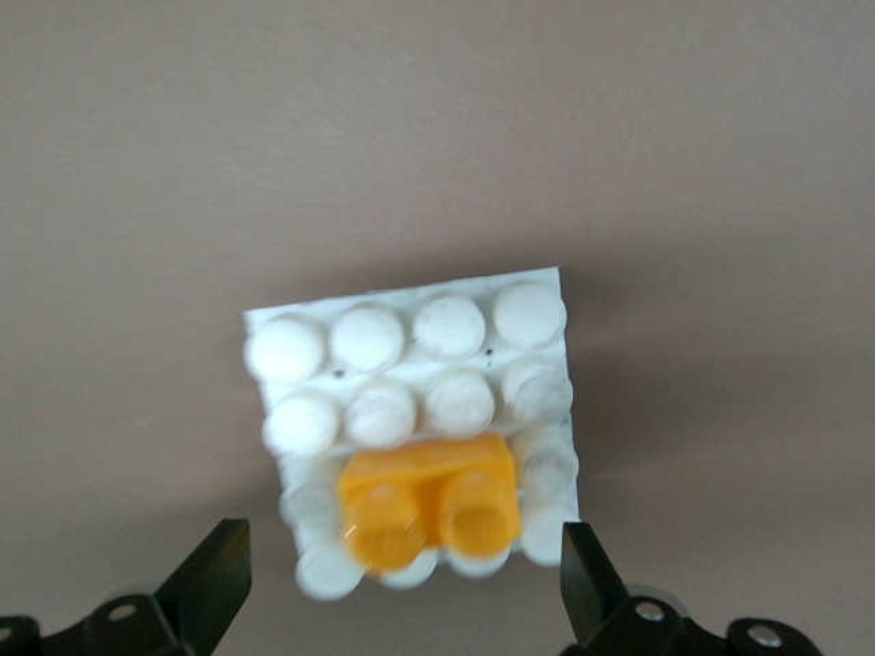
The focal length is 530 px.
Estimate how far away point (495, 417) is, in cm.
22.6
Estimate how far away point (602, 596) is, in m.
0.114
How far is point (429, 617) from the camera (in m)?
0.255
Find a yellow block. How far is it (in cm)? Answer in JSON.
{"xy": [431, 499], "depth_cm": 18.6}
